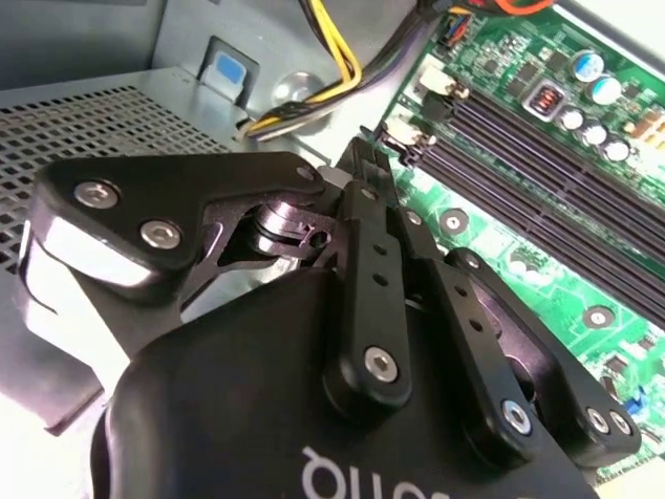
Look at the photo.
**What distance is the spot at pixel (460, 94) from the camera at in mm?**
approximately 148 mm

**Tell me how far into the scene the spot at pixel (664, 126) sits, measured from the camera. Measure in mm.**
approximately 134 mm

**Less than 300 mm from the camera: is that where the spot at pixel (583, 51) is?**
yes

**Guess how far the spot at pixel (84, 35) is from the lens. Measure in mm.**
approximately 172 mm

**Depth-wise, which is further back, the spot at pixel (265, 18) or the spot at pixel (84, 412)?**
the spot at pixel (265, 18)

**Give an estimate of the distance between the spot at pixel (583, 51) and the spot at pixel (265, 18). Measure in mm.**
approximately 121 mm

